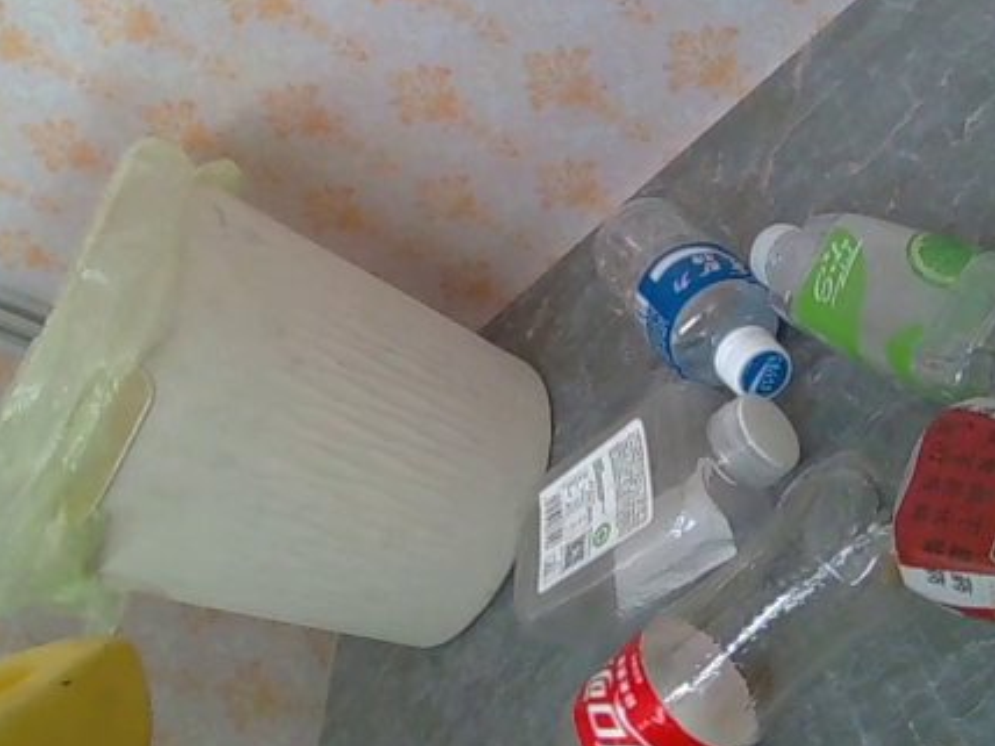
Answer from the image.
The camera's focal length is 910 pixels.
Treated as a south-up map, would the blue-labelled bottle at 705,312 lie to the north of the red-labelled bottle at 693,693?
no
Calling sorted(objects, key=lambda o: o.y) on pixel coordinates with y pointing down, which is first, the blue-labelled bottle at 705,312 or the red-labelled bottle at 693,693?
the blue-labelled bottle
